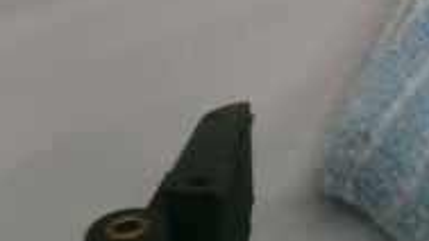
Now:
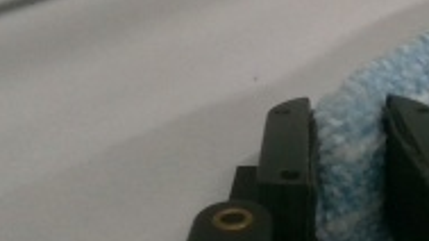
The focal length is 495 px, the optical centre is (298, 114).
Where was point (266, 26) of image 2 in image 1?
out of view
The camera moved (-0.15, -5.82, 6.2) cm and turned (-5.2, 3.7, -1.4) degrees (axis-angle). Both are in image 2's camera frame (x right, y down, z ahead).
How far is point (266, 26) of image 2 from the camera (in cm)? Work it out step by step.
Match in image 1: out of view, so can't triangulate
Depth by eye ≈ 12.9 cm
